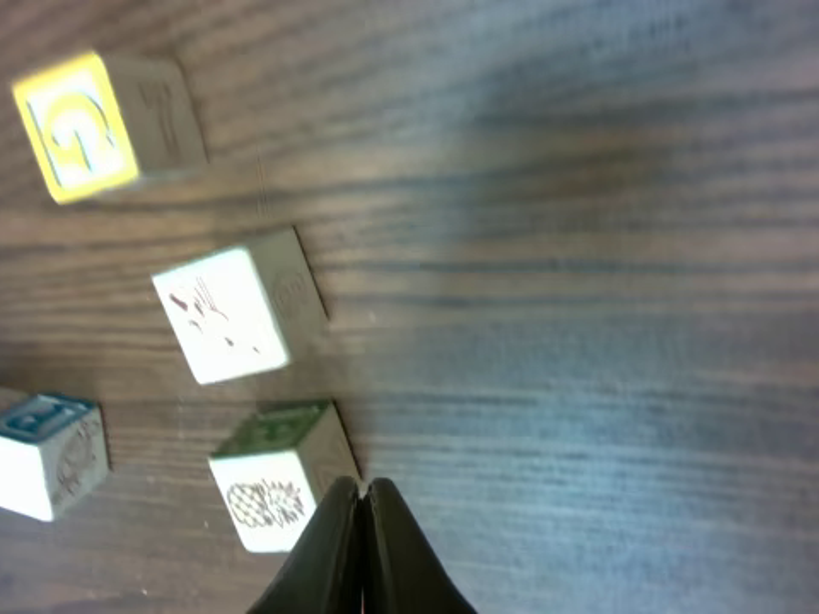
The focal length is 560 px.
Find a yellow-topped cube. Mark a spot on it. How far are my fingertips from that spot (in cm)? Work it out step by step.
Where the fingertips would meet: at (359, 507), depth ~ 9.5 cm
Yellow-topped cube: at (104, 104), depth ~ 12.7 cm
Forward = object depth - fingertip depth = 12.7 - 9.5 = 3.2 cm
Right of the fingertips ~ -5.9 cm
Down from the fingertips ~ -8.1 cm
Total distance = sqrt(forward**2 + right**2 + down**2) = sqrt(3.2**2 + (-5.9)**2 + (-8.1)**2) = 10.5 cm
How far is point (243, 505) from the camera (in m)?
0.15
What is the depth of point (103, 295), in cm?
18.6
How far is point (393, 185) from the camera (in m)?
0.14
